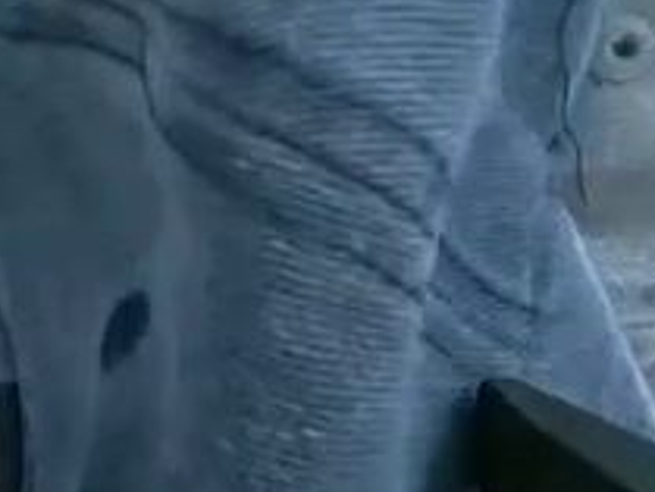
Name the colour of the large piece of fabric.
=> Blue
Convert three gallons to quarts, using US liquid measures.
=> Three US gallons is equal to 12 US quarts.
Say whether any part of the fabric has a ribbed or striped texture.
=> Yes, part of the fabric has fine ribbed lines across it.
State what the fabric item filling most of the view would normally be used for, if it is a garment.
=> Wearing as clothing
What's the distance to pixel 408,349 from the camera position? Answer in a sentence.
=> The distance between the camera and pixel 408,349 comes out to 9.9 cm.
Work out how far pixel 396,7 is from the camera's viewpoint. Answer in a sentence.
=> As far as I can tell, pixel 396,7 is 10.0 cm from the camera.
